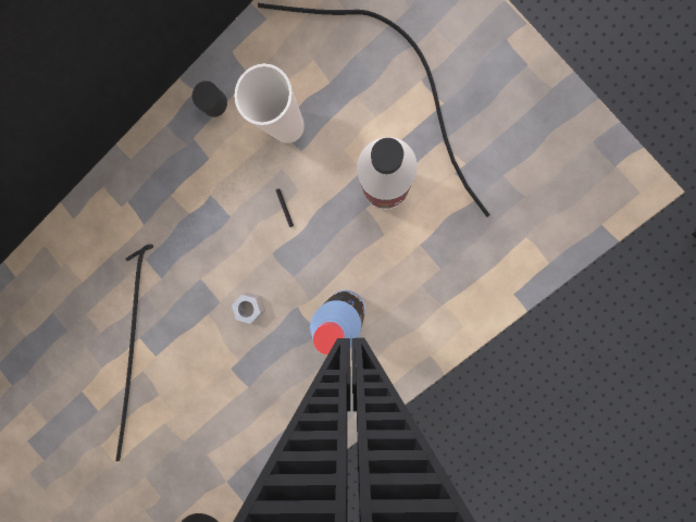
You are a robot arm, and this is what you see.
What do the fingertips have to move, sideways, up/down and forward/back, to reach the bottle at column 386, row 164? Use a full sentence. For the jaws to reach the bottle at column 386, row 164, they need to travel 3.4 cm right, 3.8 cm up and 19.2 cm forward.
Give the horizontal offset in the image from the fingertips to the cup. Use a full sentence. The sideways correction needed to align the end effector with the cup is 10.7 cm left.
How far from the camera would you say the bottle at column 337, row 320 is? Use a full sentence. From the viewpoint of this photo, the bottle at column 337, row 320 is 31.8 cm away.
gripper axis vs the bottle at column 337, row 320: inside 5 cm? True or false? false
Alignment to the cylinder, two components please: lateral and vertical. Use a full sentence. The horizontal and vertical correction to target the cylinder is 19.6 cm left and 8.9 cm up.
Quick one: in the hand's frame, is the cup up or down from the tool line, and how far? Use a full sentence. In tool coordinates, the vertical delta from the gripper's pointing axis to the cup is 8.7 cm up.
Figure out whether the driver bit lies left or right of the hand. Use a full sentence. With respect to the fingers, the driver bit is located on the left.
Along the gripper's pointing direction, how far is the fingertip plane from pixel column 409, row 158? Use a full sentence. The approach depth from the fingertips to pixel column 409, row 158 is about 22.5 cm.
